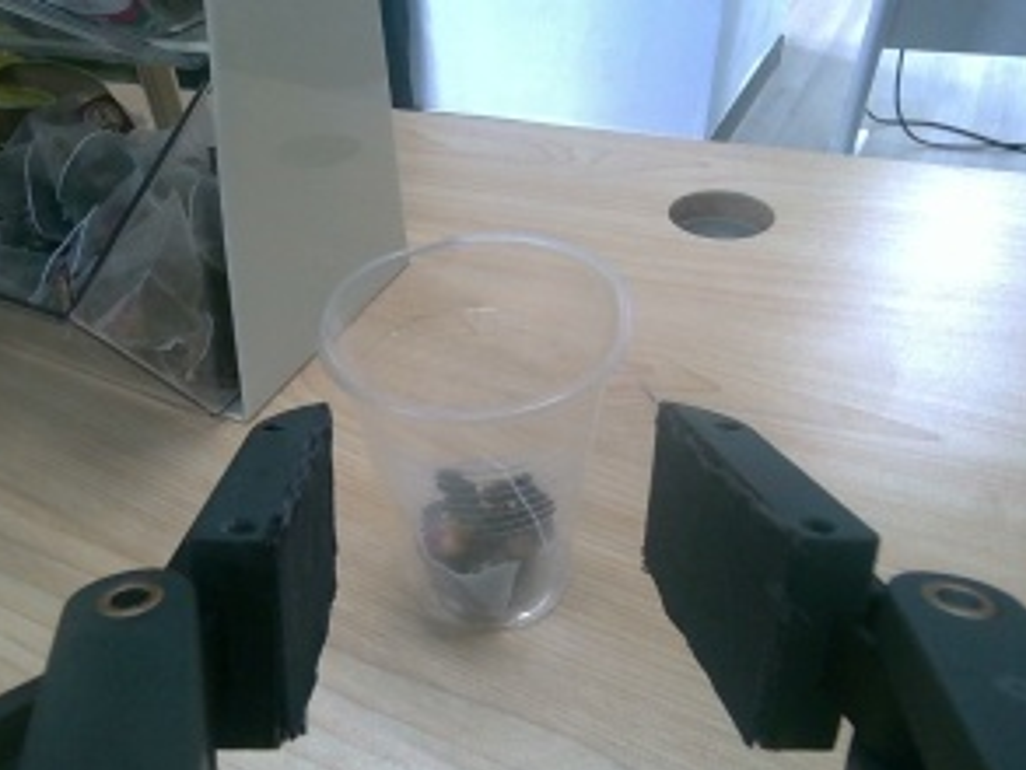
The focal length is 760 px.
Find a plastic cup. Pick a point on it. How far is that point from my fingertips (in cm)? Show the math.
Where the fingertips would meet: pixel (489, 477), depth ≈ 11.2 cm
Plastic cup: pixel (470, 355), depth ≈ 21.8 cm
Ahead = object depth - fingertip depth = 21.8 - 11.2 = 10.6 cm
Right of the fingertips ≈ 0.3 cm
Down from the fingertips ≈ -2.7 cm
Straight-line distance = √(ahead² + right² + down²) = √(10.6² + 0.3² + (-2.7)²) = 10.9 cm
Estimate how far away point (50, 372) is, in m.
0.329
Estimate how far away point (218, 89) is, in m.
0.231
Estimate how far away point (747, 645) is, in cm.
8.1
